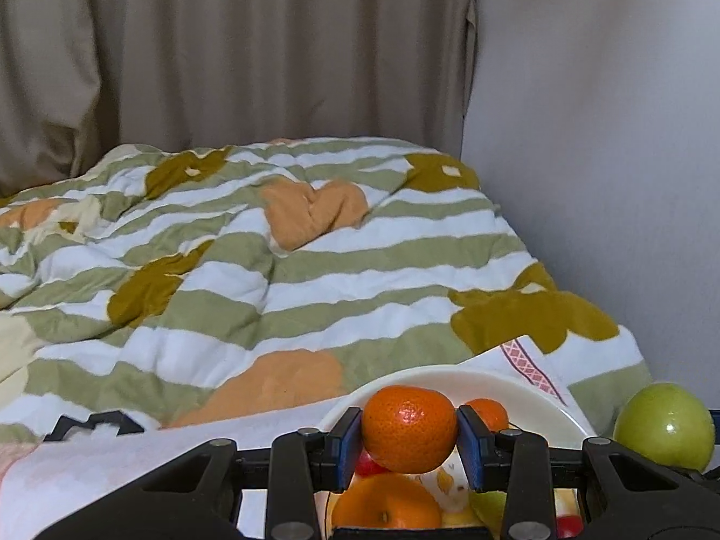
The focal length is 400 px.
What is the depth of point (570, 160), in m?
0.781
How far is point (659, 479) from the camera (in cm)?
7.7
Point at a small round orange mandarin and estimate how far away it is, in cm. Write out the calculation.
Location: (409, 429)
Opposite edges: (406, 473), (412, 386)
Span in the image = √((412 − 406)² + (473 − 386)²) = 87 px
Actual span ≈ 3.1 cm
Distance = focal length × actual span / span in the image = 400 × 3.1 / 87 = 14.3 cm
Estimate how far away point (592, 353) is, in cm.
45.9
